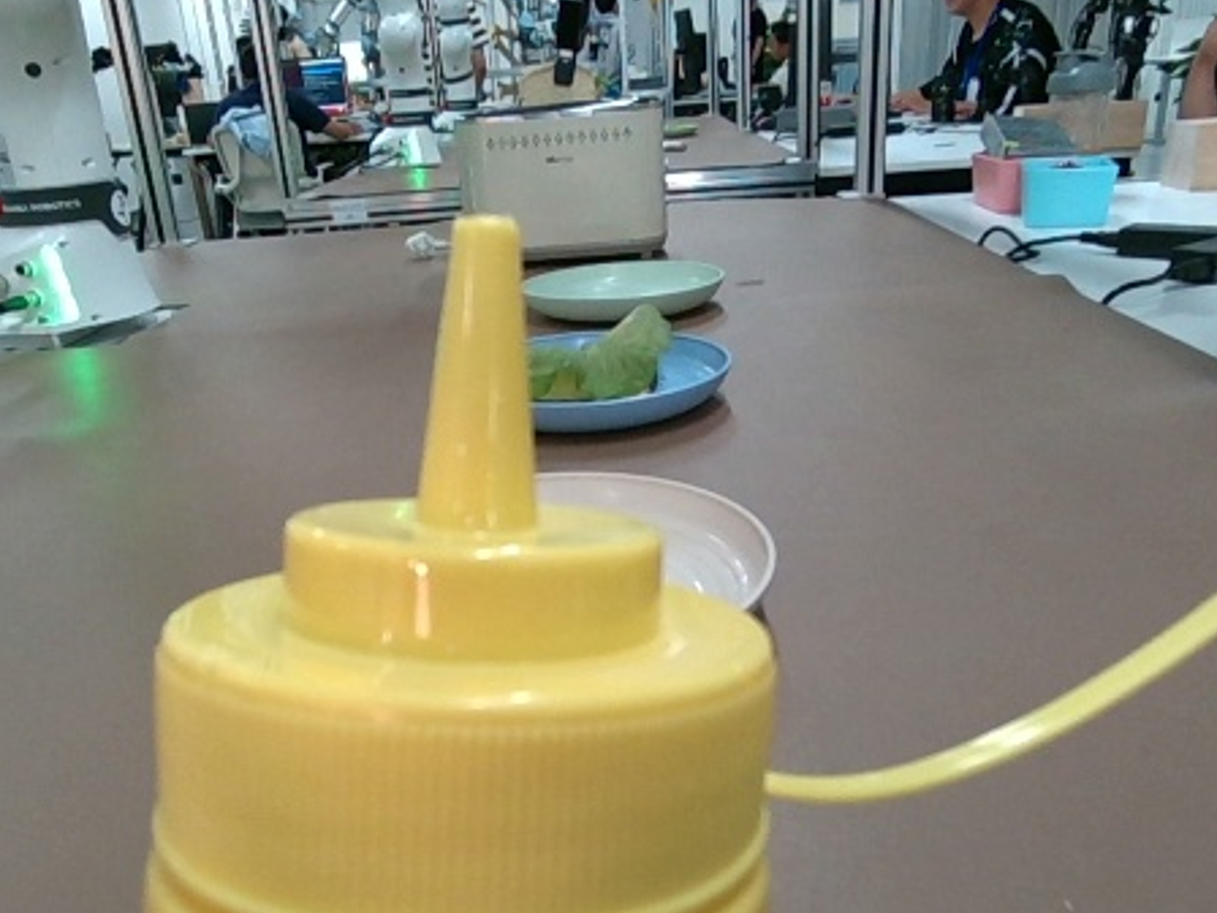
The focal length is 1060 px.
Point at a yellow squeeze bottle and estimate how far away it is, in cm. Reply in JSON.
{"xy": [455, 892], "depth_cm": 7.7}
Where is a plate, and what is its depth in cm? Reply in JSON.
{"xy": [721, 552], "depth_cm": 47.3}
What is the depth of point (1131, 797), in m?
0.317
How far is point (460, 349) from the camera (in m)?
0.098
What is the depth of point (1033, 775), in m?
0.330
